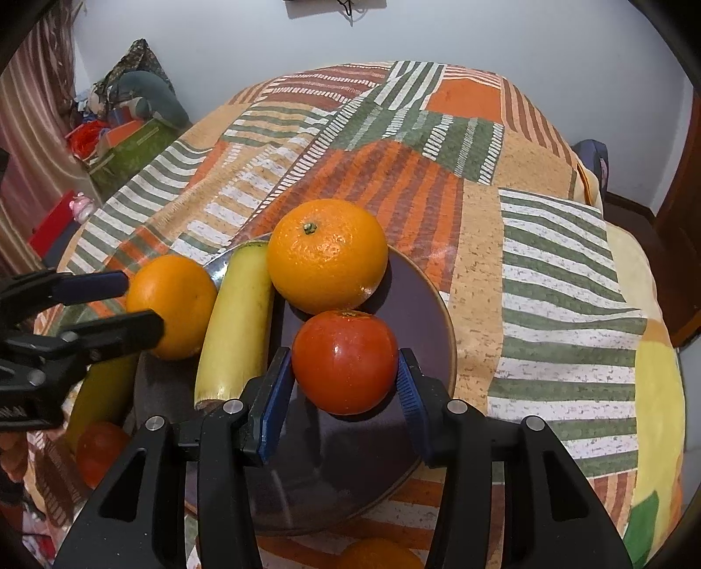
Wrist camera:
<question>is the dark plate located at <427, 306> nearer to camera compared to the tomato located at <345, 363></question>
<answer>No</answer>
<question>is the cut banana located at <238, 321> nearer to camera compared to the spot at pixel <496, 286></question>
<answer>Yes</answer>
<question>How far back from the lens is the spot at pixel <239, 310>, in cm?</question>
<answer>About 13 centimetres</answer>
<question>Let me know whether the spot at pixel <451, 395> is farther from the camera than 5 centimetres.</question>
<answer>Yes</answer>
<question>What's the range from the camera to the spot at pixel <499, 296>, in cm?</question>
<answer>About 15 centimetres</answer>
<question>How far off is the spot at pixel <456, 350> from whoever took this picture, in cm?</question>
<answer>About 12 centimetres</answer>
